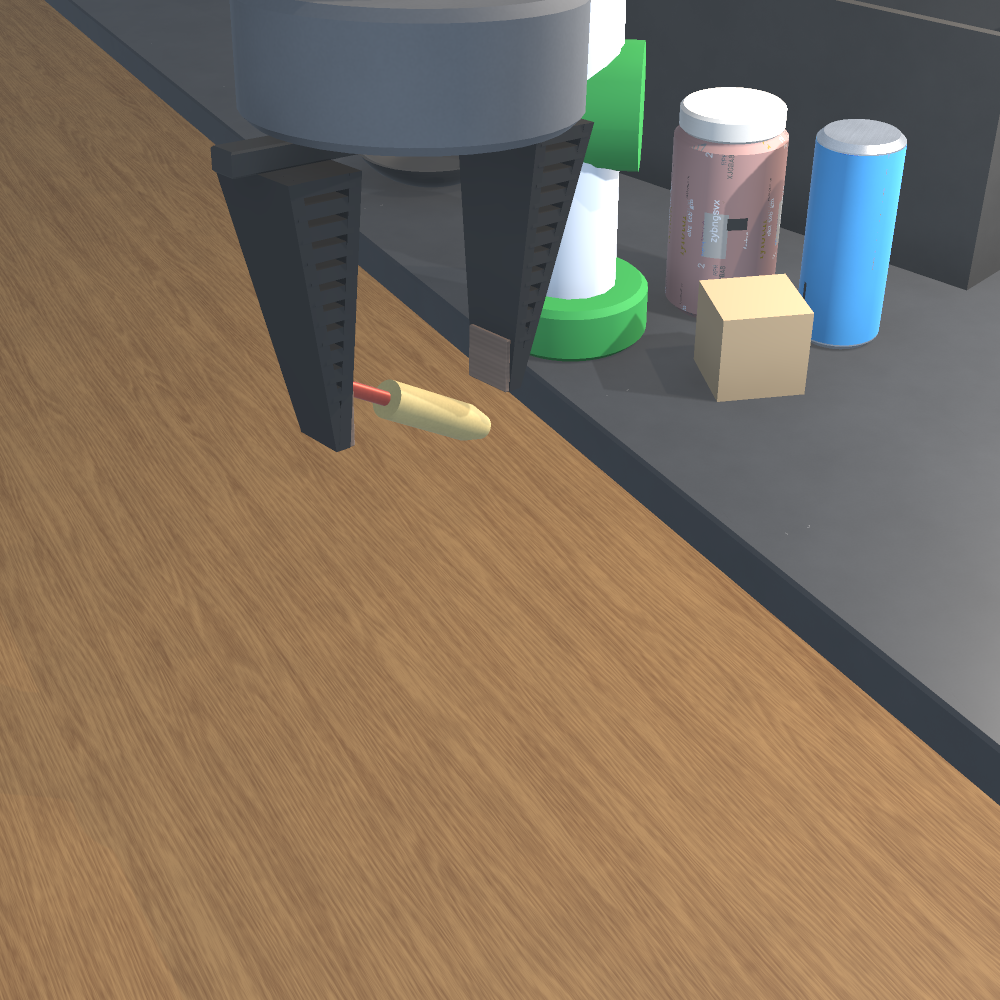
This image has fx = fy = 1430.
Which one is closer to the lens, the plug at (424, 410) or the point at (91, 356), in this image?
The plug at (424, 410).
Looking at this photo, is the point at (879, 554) farther from the camera than the point at (260, 325)?
No.
What is the depth value of the jar at (725, 189)? [cm] No need to be exact.
Around 89 cm.
How far apart, point to point, are the can at (850, 229) and the point at (535, 848)? [cm] No need to be exact.
Around 74 cm.
How do the cube at (752, 337) and the point at (800, 218) compare, which is closer to the camera?
The cube at (752, 337).
How far off is the can at (850, 229) from whoever took this picture? [cm] No need to be exact.
Around 86 cm.
Estimate the distance from the camera to the point at (709, 64). [cm] No need to be exact.
Around 105 cm.
Estimate how far from the lens the point at (916, 138) is. [cm] No need to be exact.
Around 96 cm.
